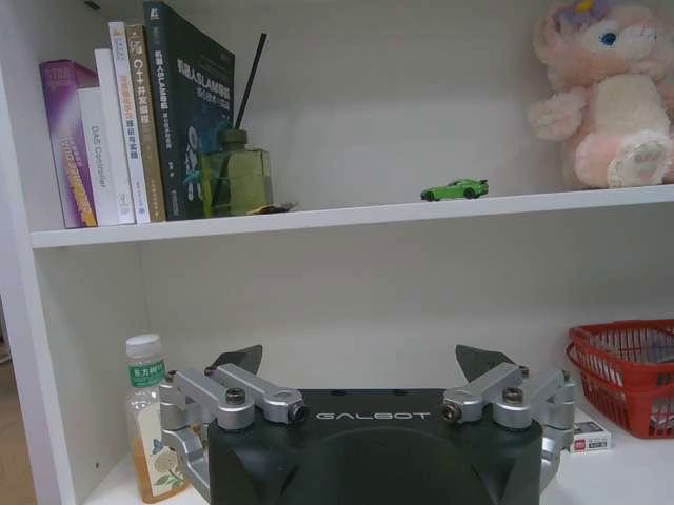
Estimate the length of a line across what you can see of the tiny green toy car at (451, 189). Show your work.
Actual size ≈ 7.7 cm
Edge pixels: (422, 192), (487, 187)
Apparent size = √((487 − 422)² + (192 − 187)²) = 65 px
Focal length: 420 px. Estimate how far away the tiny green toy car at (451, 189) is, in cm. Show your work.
Distance from the camera = focal length × actual size ÷ apparent size = 420 × 7.7 ÷ 65 = 49.8 cm
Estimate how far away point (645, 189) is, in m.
0.45
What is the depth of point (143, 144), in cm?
50.1
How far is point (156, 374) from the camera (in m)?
0.52
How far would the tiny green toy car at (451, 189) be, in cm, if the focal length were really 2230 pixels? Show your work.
Distance from the camera = focal length × actual size ÷ apparent size = 2230 × 7.7 ÷ 65 = 264.2 cm
